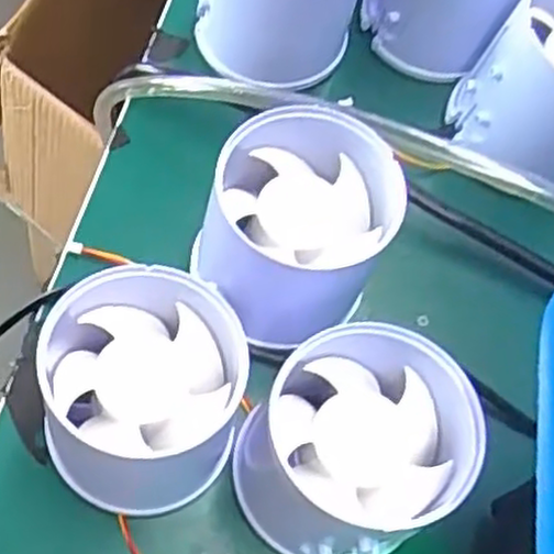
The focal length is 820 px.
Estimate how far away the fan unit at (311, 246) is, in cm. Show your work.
Endpoints: (371, 131), (251, 348)
True span ≈ 7.2 cm
Apparent span = √((371 − 251)² + (348 − 131)²) = 248 px
Distance = focal length × true span ÷ apparent span = 820 × 7.2 ÷ 248 = 23.8 cm
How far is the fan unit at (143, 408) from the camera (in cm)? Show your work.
Endpoints: (143, 265), (143, 519)
True span ≈ 6.9 cm
Apparent span = 519 − 265 = 254 px
Distance = focal length × true span ÷ apparent span = 820 × 6.9 ÷ 254 = 22.3 cm
